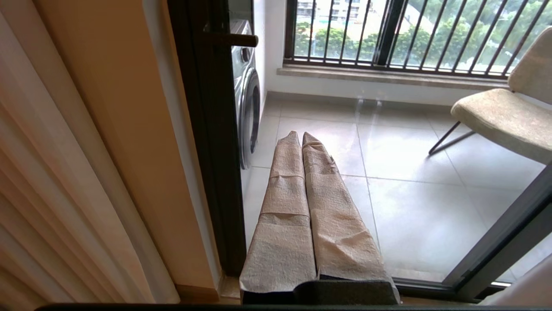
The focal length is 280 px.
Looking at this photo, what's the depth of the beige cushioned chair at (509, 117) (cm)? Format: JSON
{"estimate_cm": 140.2}
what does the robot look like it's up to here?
It seems to be at an open doorway to a balcony, maybe heading through or working the door, but the gripper isn't holding anything so the exact task isn't clear.
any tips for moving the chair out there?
Hold it by a firm part of its frame or seat edge and keep it level, so the thin legs don't scrape the tiles or hit the door frame.
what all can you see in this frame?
A curtain, a dark-framed door with a handle, a front-loading washer, a chair, a tiled floor, a railing with greenery outside, and the gripper's two tan fingers.
